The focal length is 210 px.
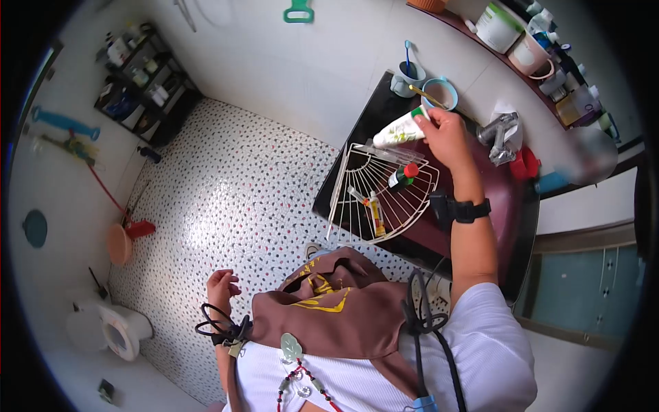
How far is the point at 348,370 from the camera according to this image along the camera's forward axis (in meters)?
0.151

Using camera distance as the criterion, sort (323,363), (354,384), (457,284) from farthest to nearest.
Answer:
(457,284), (323,363), (354,384)

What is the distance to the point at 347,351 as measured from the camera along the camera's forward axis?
170 mm

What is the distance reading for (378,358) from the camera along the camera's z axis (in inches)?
6.00

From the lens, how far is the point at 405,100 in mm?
566

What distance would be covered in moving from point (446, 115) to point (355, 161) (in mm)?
270

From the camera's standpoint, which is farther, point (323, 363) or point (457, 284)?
point (457, 284)

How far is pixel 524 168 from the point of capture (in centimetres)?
45.8

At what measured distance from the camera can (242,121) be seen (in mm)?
1323

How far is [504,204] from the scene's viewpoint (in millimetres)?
555

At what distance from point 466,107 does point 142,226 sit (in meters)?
2.049

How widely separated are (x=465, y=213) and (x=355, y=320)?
229 millimetres

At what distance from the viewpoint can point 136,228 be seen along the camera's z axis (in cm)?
113.3

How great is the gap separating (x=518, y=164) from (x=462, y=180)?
0.483 meters

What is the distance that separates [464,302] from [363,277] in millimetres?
234

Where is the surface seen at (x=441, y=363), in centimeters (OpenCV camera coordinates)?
(10.2, 14.3, 13.4)

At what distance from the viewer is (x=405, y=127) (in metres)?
0.341

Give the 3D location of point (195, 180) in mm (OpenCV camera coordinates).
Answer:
(-936, -186, 1242)

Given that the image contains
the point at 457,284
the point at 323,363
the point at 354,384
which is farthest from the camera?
the point at 457,284

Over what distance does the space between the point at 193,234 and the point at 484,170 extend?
1.602m

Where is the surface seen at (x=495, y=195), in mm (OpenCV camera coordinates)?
(580, -43, 570)

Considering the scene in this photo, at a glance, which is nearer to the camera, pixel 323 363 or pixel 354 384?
pixel 354 384
